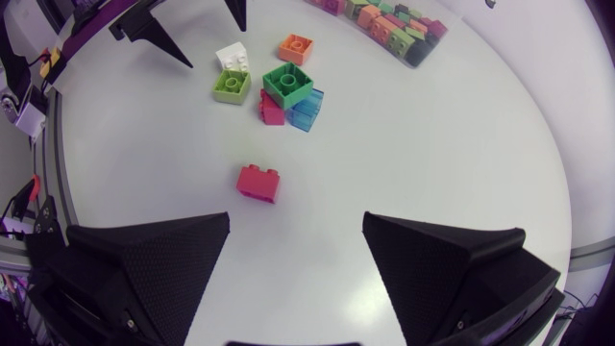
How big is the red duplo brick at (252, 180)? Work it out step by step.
Physical size ≈ 3.3 cm
Edges: (238, 177), (277, 187)
Apparent size = √((277 − 238)² + (187 − 177)²) = 40 px
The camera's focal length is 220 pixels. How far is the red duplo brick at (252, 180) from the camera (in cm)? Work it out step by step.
Depth = focal length × physical size ÷ apparent size = 220 × 3.3 ÷ 40 = 18.1 cm
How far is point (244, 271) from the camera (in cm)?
17.3
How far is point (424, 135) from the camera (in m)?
0.230
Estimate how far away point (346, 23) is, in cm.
29.1
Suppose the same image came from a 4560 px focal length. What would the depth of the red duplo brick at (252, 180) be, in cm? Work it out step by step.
Depth = focal length × physical size ÷ apparent size = 4560 × 3.3 ÷ 40 = 376.2 cm
